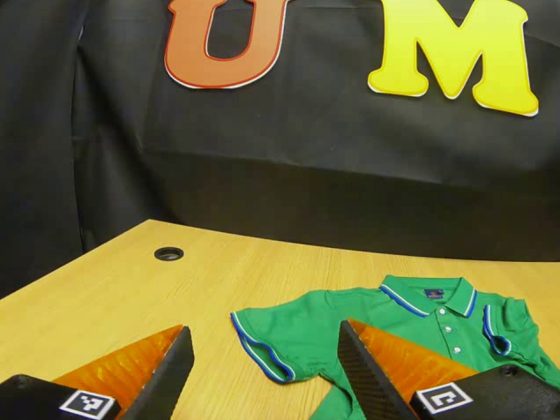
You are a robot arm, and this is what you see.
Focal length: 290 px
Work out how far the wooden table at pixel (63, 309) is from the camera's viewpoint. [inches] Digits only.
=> 10.2
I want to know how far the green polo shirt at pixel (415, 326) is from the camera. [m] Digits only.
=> 0.307
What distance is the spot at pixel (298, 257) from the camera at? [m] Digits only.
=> 0.500
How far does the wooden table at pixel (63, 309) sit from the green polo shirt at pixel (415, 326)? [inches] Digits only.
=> 17.7
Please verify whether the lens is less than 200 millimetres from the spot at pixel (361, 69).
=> no
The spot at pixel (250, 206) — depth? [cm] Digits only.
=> 54.3
